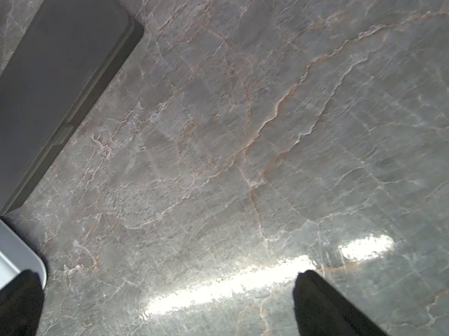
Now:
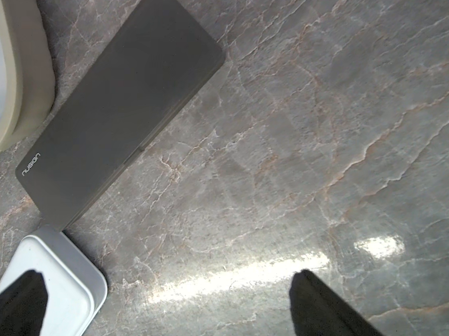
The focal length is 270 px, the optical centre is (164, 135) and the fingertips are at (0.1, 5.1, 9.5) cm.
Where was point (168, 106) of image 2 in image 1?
[86, 77]
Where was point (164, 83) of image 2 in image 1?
[81, 55]
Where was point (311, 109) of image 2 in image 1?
[224, 71]
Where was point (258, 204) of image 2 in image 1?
[183, 173]
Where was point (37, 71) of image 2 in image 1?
out of view
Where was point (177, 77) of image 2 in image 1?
[92, 48]
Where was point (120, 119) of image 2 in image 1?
[44, 96]
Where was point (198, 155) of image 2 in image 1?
[126, 129]
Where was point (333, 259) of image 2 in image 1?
[257, 223]
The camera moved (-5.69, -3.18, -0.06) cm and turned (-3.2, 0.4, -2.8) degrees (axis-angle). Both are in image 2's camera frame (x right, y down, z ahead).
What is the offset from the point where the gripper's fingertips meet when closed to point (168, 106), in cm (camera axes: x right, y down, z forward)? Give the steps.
Same point in image 1: (86, 77)
Lens distortion: small
Without the rotation = (86, 77) rotated by (3.2, -0.4, 2.8) degrees = (86, 57)
Disparity in x = 86 - 168 = -82 px
Pixels from centre = 86 - 164 = -78 px
Depth = (focal length · move right - pixels from centre · move ahead) / disparity = (270 · (-5.69) - (-78) · (-0.06)) / (-82) = (-1536.3 - 4.68) / (-82) = -1540.98 / (-82) = 18.8 cm
Right of the camera = (x - centre x) · depth / focal length = (168 - 164) · 18.8 / 270 = 0.3 cm
Down from the camera = (y - centre y) · depth / focal length = (106 - 135) · 18.8 / 270 = -2.0 cm
From the fingertips = (right, down, depth) - fingertips = (0.3, -2.0, 18.8) - (0.1, 5.1, 9.5) = (0.2, -7.1, 9.3) cm
If I closed now, would that point be between the fingertips? no
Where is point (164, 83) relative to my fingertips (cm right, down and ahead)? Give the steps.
Same point in image 1: (81, 55)
Lens distortion: small
Without the rotation = (81, 55) rotated by (3.2, -0.4, 2.8) degrees = (82, 34)
Disparity in x = 82 - 164 = -82 px
Pixels from centre = 82 - 164 = -82 px
Depth = (focal length · move right - pixels from centre · move ahead) / disparity = (270 · (-5.69) - (-82) · (-0.06)) / (-82) = (-1536.3 - 4.92) / (-82) = -1541.22 / (-82) = 18.8 cm
Right of the camera ≈ 0.0 cm
Down from the camera ≈ -3.4 cm
From the fingertips = (right, down, depth) - fingertips = (0.0, -3.4, 18.8) - (0.1, 5.1, 9.5) = (-0.1, -8.5, 9.3) cm
If I closed now, would that point be between the fingertips? no
